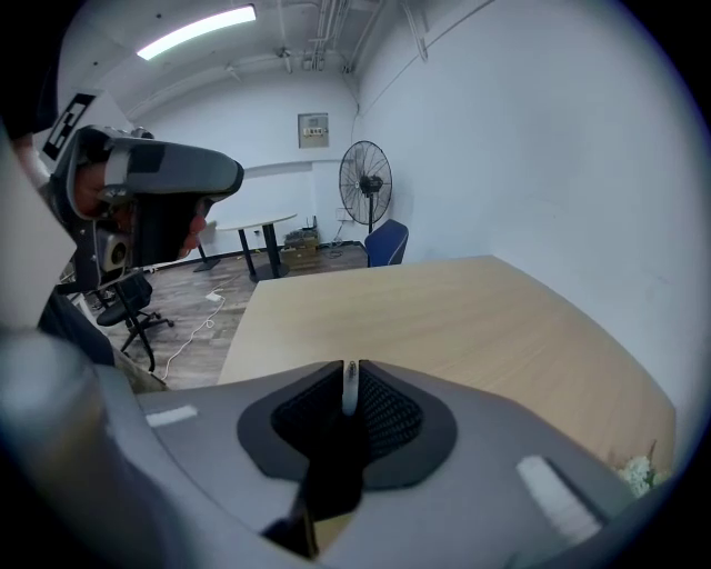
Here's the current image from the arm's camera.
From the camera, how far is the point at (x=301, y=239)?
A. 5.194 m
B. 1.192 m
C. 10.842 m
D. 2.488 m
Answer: D
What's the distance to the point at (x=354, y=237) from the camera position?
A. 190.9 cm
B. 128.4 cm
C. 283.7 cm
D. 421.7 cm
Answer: C
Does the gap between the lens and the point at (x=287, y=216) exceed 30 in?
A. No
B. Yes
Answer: B
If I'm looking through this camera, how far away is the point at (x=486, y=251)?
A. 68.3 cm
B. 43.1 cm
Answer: A
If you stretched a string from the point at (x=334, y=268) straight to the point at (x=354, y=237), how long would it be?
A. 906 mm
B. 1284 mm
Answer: A
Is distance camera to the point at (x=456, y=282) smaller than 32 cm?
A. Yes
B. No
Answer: B
